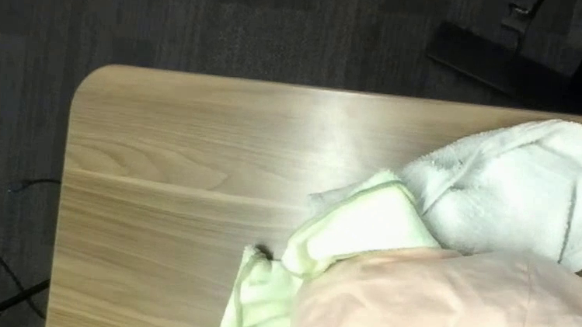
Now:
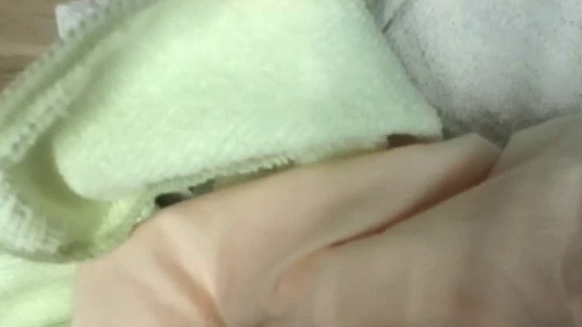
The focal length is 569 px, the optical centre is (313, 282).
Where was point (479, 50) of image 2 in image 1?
[464, 224]
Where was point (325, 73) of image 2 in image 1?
[399, 229]
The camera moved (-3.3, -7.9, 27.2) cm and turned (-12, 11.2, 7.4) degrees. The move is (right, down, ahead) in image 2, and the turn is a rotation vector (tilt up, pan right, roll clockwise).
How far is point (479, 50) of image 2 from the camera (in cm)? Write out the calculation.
Match in image 1: (464, 224)
Lens distortion: small
With the camera's turn undone = (464, 224) rotated by (12, -11.2, -7.4) degrees = (337, 90)
Disparity in x = 337 − 479 = -142 px
Pixels from centre = 337 − 313 = 24 px
Depth = (focal length × move right − pixels from centre × move ahead) ÷ disparity = (569 × (-3.3) − 24 × 27.2) ÷ (-142) = (-1877.7 − 652.8) ÷ (-142) = -2530.5 ÷ (-142) = 17.8 cm
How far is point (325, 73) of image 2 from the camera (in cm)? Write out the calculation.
Match in image 1: (399, 229)
Lens distortion: small
With the camera's turn undone = (399, 229) rotated by (12, -11.2, -7.4) degrees = (273, 102)
Disparity in x = 273 − 325 = -52 px
Pixels from centre = 273 − 313 = -40 px
Depth = (focal length × move right − pixels from centre × move ahead) ÷ disparity = (569 × (-3.3) − (-40) × 27.2) ÷ (-52) = (-1877.7 − (-1088)) ÷ (-52) = -789.7 ÷ (-52) = 15.2 cm
